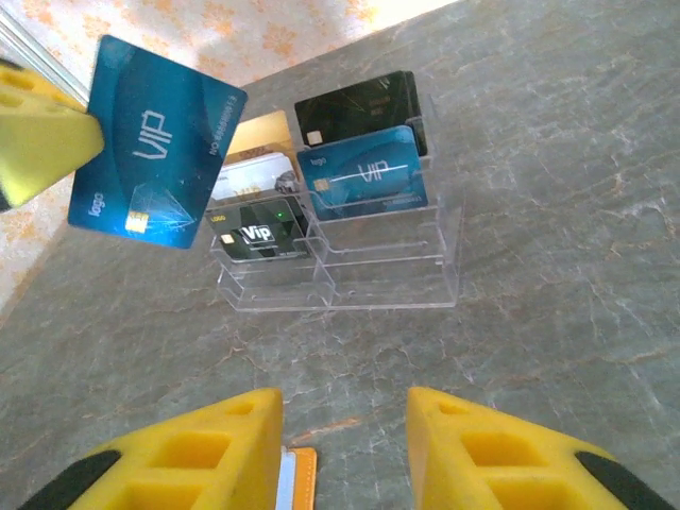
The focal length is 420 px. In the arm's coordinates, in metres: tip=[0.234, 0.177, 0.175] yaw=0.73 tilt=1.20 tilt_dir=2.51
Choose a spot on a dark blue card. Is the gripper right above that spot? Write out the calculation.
Dark blue card: pixel (154, 143)
Spot straight below the gripper: (498, 508)
Offset right in the image ≈ -0.071 m
Offset up in the image ≈ 0.107 m
Image right, in the arm's axes = (cos(yaw), sin(yaw)) = (cos(0.73), sin(0.73)) = (0.745, 0.667)
Image up, in the arm's axes = (-sin(yaw), cos(yaw)) = (-0.667, 0.745)
Move = offset right · image right + offset up · image up = -0.071 · (0.745, 0.667) + 0.107 · (-0.667, 0.745) = (-0.124, 0.032) m
Target = tip + move = (0.234, 0.177) + (-0.124, 0.032) = (0.110, 0.209) m
Distance to move = √((-0.124)² + 0.032²) = 0.128 m
Lined up (within 0.02 m)? 0.128 ≥ 0.02, so no
